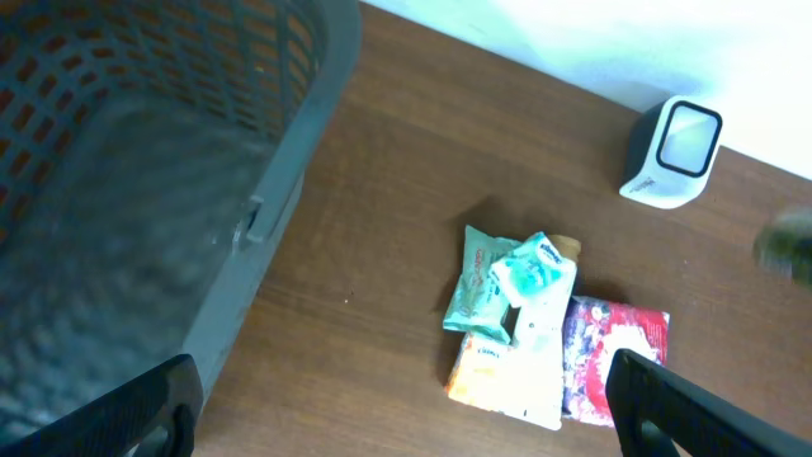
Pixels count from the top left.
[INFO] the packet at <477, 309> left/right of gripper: right
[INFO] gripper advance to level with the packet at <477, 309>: 303 mm
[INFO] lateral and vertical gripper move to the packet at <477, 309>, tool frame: right by 79 mm, down by 210 mm
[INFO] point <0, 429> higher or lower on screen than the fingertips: lower
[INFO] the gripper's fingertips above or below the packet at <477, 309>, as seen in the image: below
